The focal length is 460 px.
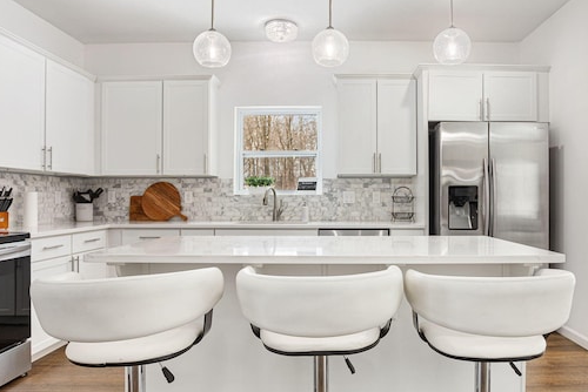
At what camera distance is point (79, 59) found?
4.78 metres

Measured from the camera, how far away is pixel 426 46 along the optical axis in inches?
179

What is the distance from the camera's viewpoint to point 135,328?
1.39 metres

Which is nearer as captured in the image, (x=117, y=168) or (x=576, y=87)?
(x=576, y=87)

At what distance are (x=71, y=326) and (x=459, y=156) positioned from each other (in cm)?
323

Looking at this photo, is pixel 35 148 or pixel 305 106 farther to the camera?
pixel 305 106

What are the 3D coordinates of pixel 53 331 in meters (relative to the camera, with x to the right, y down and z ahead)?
(-0.71, 0.41, 1.41)

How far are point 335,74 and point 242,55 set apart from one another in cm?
101

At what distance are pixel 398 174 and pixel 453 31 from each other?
6.61 feet

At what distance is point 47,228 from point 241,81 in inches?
87.4

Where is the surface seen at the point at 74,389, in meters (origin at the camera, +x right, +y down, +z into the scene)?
(-1.31, 1.16, 2.82)

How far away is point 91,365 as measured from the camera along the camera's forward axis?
4.82 ft

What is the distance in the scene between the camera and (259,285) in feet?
4.63

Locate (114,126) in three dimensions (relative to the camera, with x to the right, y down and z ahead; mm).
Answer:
(-1685, -659, 4462)

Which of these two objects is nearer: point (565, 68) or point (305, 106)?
point (565, 68)

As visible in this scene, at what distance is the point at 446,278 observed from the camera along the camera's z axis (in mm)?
1414

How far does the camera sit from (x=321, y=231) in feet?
13.2

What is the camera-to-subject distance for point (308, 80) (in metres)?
4.65

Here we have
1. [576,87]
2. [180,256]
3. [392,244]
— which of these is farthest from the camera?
[576,87]

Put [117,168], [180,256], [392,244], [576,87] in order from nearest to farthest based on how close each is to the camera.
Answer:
[180,256]
[392,244]
[576,87]
[117,168]

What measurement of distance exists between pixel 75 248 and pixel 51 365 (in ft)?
2.87

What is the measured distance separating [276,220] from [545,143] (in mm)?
2520

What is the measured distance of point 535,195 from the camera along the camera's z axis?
12.2 ft
